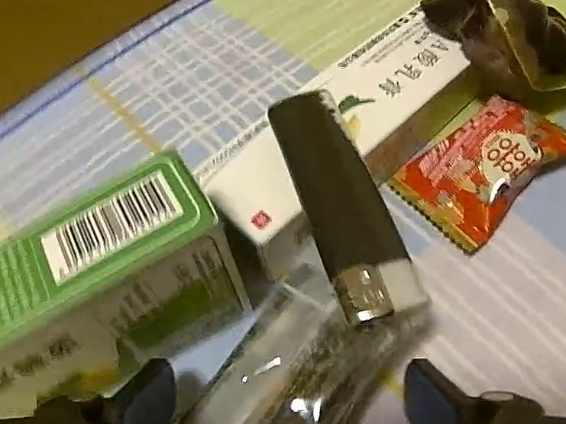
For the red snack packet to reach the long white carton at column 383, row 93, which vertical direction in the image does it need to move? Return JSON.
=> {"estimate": "up"}
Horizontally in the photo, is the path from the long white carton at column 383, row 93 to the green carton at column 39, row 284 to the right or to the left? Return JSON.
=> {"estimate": "left"}
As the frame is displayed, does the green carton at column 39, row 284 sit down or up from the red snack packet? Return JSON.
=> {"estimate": "down"}
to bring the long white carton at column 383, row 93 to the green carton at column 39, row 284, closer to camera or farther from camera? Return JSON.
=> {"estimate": "closer"}
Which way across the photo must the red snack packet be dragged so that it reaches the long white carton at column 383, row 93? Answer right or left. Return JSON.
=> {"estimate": "left"}
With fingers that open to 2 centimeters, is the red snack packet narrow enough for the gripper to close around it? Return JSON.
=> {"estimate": false}
